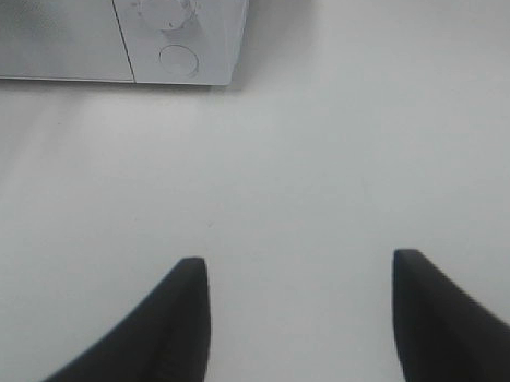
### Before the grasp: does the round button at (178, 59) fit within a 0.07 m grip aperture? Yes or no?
yes

